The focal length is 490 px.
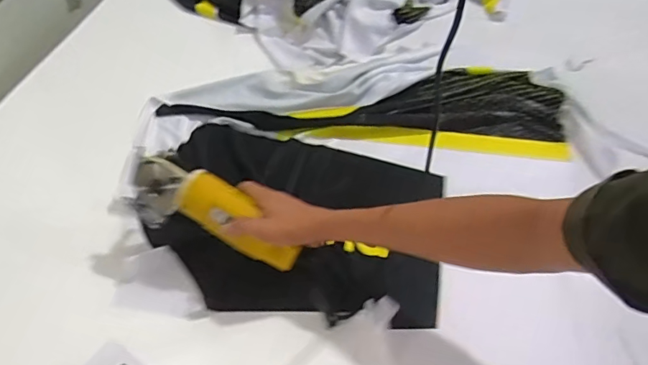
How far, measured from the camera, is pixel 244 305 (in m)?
0.64

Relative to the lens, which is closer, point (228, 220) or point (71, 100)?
point (228, 220)

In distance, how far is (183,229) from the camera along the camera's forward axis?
2.253ft

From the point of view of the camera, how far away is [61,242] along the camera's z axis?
749 mm

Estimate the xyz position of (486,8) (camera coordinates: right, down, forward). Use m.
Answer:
(0.356, -0.382, 1.101)

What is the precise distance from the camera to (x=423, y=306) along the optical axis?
2.088ft

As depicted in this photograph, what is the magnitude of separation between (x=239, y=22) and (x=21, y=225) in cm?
58.7

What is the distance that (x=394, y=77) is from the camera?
0.93 metres

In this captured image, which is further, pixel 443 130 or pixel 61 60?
pixel 61 60

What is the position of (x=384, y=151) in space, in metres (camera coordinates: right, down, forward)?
(0.102, -0.052, 0.831)

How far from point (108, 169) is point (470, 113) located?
25.51 inches

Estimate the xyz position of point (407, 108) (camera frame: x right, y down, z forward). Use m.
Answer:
(0.146, -0.128, 0.867)

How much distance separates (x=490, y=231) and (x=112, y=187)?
60.5 centimetres

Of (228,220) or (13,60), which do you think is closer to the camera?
(228,220)

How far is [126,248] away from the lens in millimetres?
728

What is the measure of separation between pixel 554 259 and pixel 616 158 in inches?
17.91

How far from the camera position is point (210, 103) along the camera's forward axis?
910mm

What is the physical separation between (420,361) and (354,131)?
397mm

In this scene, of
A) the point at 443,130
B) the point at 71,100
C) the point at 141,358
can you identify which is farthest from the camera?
the point at 71,100

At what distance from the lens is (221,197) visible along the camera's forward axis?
2.106 feet

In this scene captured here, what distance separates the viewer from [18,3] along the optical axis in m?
1.22

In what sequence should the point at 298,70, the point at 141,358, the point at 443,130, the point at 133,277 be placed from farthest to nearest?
the point at 298,70, the point at 443,130, the point at 133,277, the point at 141,358

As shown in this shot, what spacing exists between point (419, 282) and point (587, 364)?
0.726ft
